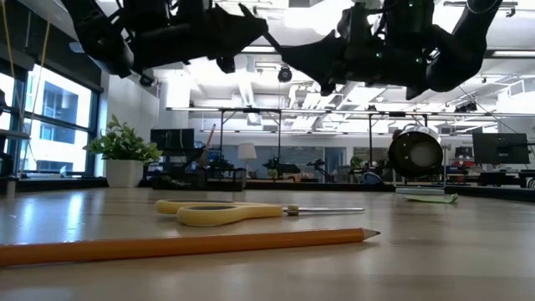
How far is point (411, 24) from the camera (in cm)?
39.9
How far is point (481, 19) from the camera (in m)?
0.39
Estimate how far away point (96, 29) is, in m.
0.39
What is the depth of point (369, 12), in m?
0.34
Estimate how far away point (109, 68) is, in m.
0.43
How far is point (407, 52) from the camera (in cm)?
39.7
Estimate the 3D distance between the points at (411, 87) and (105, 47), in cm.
45.8
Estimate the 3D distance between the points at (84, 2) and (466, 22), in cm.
56.3
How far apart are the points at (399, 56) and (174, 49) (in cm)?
33.5
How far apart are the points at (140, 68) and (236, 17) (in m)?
0.17
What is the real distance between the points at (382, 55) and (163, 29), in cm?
33.0
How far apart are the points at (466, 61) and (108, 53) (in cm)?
50.4
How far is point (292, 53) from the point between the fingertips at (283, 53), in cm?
1.6
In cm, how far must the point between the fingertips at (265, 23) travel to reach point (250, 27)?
2.8
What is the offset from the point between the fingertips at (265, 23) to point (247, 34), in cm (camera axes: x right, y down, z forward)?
-2.8, 2.1, -0.9
